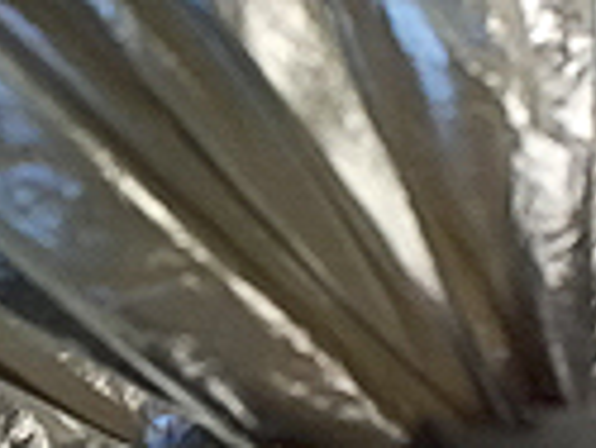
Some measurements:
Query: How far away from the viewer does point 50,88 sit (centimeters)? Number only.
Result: 8.1
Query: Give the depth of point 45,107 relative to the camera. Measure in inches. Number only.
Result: 3.2
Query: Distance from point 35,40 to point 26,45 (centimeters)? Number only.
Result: 0.2
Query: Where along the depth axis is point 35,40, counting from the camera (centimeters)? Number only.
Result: 8.2
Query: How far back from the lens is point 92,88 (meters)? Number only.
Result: 0.085
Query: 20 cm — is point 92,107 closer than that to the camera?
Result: Yes
